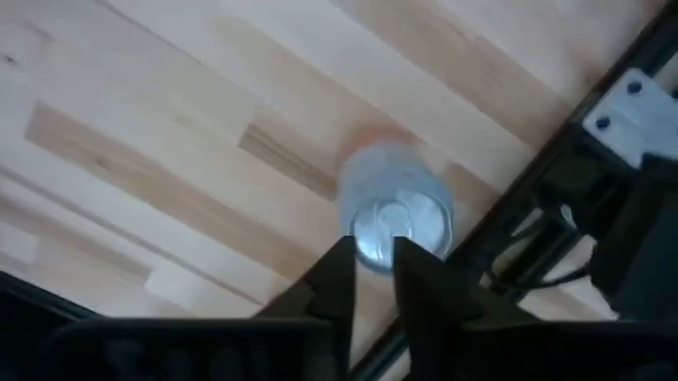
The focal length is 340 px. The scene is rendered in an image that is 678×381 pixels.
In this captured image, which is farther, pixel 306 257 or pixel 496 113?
pixel 306 257

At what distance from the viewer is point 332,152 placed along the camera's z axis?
0.258 meters

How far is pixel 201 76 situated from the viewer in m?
0.249

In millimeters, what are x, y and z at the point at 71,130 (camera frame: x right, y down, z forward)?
(-222, -51, 278)

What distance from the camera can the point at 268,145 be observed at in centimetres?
26.2

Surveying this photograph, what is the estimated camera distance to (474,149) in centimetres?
25.7

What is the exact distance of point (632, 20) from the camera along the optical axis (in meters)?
0.218

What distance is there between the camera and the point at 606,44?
0.730ft

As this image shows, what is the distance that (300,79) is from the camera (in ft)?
0.793

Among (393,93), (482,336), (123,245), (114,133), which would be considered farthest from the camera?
(123,245)

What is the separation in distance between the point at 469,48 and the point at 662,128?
0.133 meters

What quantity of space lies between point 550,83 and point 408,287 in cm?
22.1

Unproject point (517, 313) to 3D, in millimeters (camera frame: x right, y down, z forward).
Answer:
(31, 22, 62)

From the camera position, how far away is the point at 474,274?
275 millimetres

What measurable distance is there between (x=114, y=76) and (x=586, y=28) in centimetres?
33.3

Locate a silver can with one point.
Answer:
(402,210)

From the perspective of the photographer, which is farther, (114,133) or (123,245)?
(123,245)

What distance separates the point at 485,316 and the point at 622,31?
0.255 m
